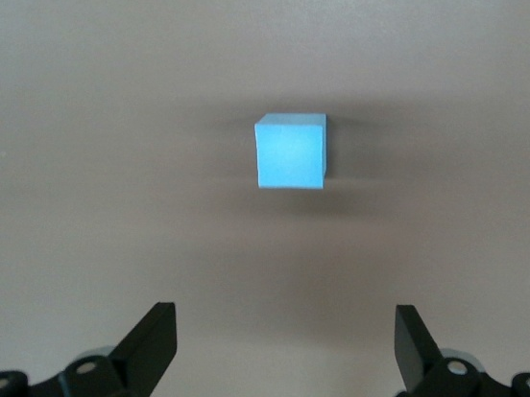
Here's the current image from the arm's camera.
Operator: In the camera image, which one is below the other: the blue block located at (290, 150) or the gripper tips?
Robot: The gripper tips
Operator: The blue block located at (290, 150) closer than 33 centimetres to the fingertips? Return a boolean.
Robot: True
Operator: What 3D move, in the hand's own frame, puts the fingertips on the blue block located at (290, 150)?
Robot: 0.8 centimetres left, then 6.5 centimetres up, then 19.0 centimetres forward
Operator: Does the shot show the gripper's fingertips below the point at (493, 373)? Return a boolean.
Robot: False
